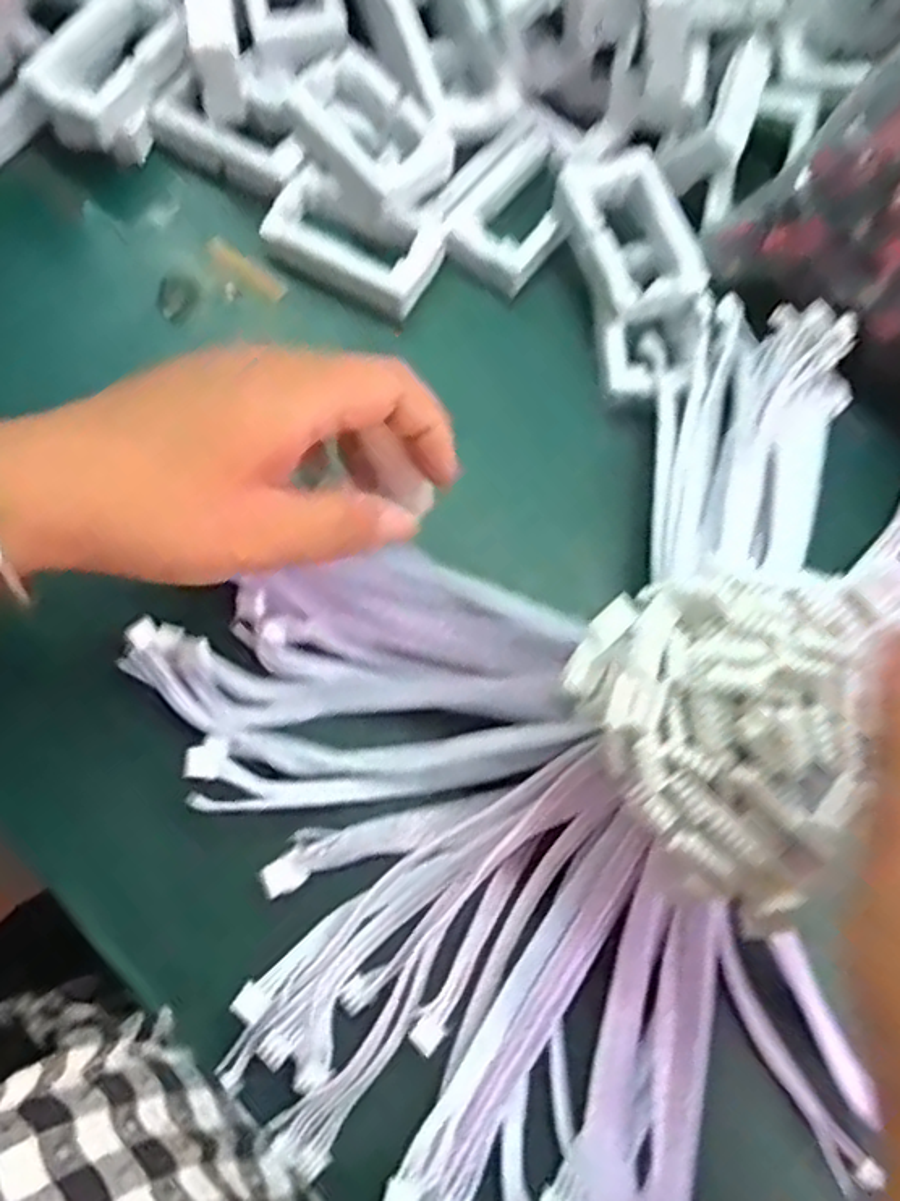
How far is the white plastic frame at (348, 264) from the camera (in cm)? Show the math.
Edge pixels: (273, 202), (432, 282)
True span ≈ 7.4 cm
Span in pixels = √((432 - 273)² + (282 - 202)²) = 178 px
Focal length ≈ 930 px
Distance from the camera = focal length × true span / span in pixels = 930 × 7.4 / 178 = 38.7 cm
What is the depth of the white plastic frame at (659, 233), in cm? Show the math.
Edge pixels: (572, 162), (641, 321)
True span ≈ 7.0 cm
Span in pixels = √((641 - 572)² + (321 - 162)²) = 173 px
Distance from the camera = focal length × true span / span in pixels = 930 × 7.0 / 173 = 37.6 cm
